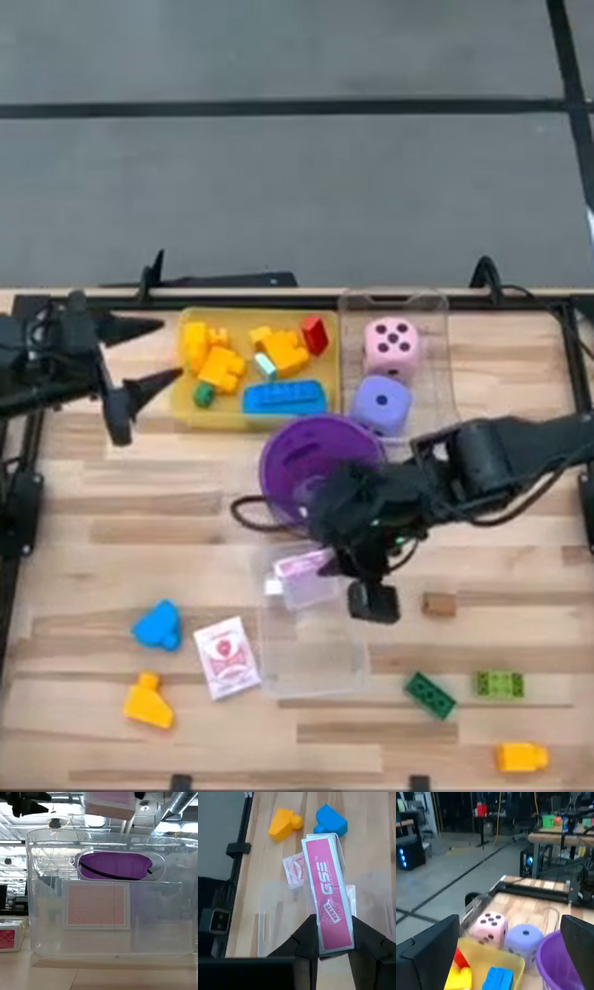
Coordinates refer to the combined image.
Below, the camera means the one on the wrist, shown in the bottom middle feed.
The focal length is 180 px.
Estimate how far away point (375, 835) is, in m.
0.356
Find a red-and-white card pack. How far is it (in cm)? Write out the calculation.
Position in the image: (327, 891)
Edges: (313, 897), (346, 891)
Span in the image = sqrt((346 - 313)^2 + (897 - 891)^2) = 34 px
True span ≈ 1.7 cm
Distance = focal length * true span / span in the image = 180 * 1.7 / 34 = 9.0 cm
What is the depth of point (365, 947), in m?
0.070
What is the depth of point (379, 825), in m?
0.359
